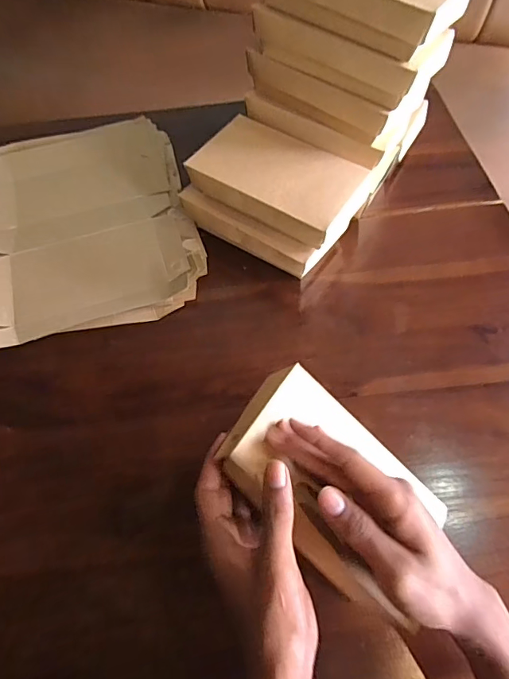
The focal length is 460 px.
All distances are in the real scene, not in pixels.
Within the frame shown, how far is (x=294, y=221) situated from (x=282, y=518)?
0.301m

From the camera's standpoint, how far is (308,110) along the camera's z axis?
51.7 centimetres

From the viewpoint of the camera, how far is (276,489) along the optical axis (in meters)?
0.307

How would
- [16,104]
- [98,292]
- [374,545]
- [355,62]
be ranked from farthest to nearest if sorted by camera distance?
[16,104] > [98,292] > [355,62] > [374,545]

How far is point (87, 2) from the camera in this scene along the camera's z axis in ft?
4.419

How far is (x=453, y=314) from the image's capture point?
21.30 inches

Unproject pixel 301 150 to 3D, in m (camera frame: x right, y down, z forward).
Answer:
(0.055, -0.224, 0.527)

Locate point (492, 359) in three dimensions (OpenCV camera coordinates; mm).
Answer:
(269, 22, 516)

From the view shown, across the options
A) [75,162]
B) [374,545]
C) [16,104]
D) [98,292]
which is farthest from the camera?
[16,104]

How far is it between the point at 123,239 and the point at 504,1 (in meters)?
1.244

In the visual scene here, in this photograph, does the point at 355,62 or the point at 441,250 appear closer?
the point at 355,62

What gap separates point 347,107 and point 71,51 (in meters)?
1.168

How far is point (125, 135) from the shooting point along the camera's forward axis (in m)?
0.662

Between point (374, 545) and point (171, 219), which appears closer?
point (374, 545)

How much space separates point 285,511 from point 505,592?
0.263 metres

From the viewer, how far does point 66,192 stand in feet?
2.052

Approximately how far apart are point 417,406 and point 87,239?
0.450m

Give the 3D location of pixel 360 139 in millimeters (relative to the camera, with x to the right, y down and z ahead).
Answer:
(122, -230, 510)

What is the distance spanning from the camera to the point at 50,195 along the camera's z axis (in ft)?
2.040

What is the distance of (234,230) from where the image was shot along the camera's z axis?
53.4cm

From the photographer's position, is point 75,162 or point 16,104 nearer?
point 75,162

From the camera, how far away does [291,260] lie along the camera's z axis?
520 mm
